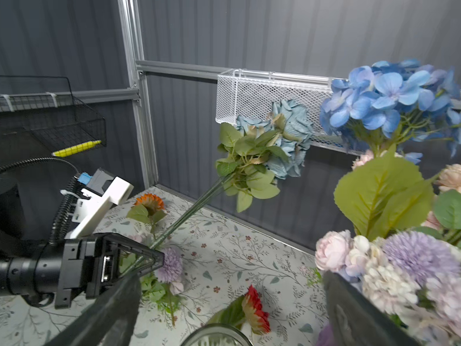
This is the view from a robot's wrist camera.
tool-frame move to the red daisy at (x=255, y=310) (m; count right and down and forward as positive) = (+0.046, +0.324, +0.172)
the lilac flower at (x=170, y=261) left-right offset (m; count right as positive) = -0.128
viewer distance to the lilac flower at (x=170, y=261) (m) = 0.405
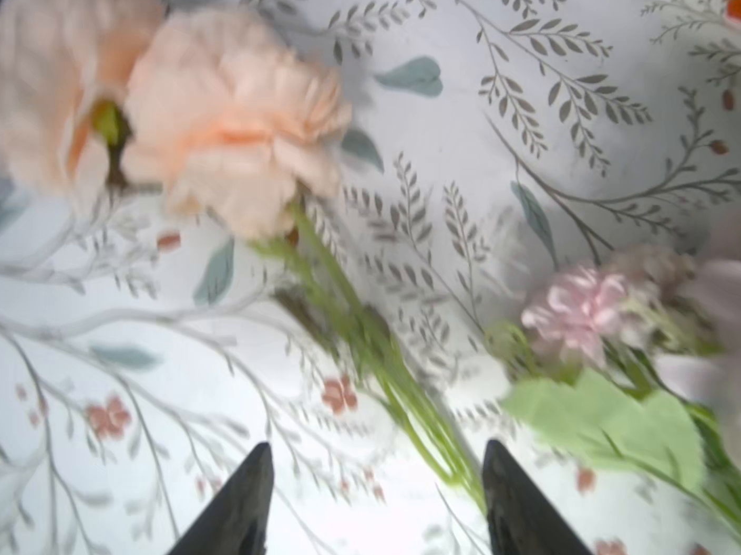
tool-frame move to the peach bloom at (x=230, y=119) (m; positive means right and down and forward) = (-0.042, -0.075, +0.052)
